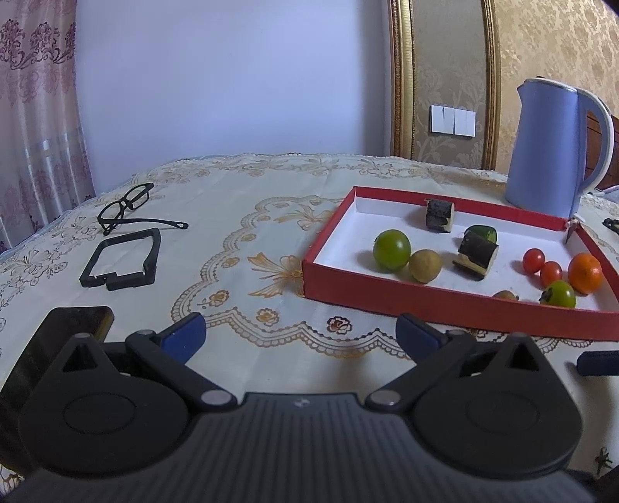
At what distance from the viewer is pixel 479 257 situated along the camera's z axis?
21.9 cm

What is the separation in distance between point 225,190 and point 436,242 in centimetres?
34.5

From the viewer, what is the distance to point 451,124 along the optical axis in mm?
800

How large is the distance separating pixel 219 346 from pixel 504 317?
7.88 inches

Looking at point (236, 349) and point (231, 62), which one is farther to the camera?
point (231, 62)

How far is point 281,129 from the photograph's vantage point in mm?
929

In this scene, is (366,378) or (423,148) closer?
(366,378)

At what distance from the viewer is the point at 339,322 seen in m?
0.20

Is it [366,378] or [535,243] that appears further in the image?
[535,243]

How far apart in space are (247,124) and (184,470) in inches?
39.75

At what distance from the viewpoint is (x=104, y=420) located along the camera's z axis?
0.147 ft

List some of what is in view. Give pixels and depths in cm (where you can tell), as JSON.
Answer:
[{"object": "red tray", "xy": [445, 306], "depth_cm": 17.8}, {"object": "tan longan", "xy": [424, 265], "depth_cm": 22.0}, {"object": "green tomato", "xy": [392, 248], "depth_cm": 23.7}, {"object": "blue kettle", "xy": [549, 147]}]

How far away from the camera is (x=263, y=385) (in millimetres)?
155

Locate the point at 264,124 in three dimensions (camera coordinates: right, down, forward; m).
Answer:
(-0.128, -0.415, 0.922)

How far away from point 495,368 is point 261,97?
3.256ft

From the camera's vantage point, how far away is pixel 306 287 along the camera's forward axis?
0.723ft

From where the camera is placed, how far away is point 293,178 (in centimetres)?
51.1

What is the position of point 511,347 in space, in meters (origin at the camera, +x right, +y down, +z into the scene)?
(0.070, 0.034, 0.073)
